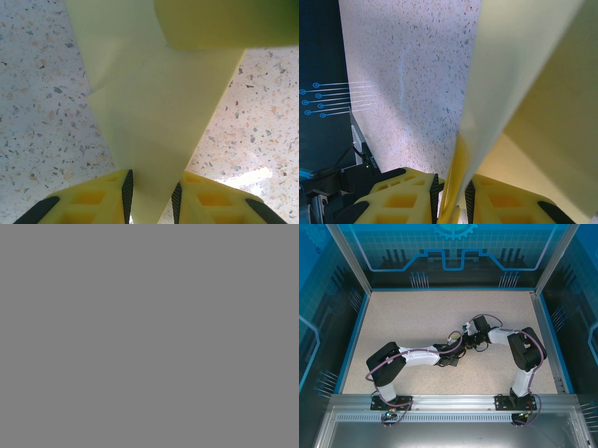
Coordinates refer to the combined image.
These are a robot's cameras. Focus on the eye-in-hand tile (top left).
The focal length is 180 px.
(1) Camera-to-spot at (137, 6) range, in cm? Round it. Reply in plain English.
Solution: Depth: 10 cm.
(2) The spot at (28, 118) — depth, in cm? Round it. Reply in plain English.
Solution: 10 cm.
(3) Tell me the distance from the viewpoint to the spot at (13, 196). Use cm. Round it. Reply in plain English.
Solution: I'd estimate 10 cm.
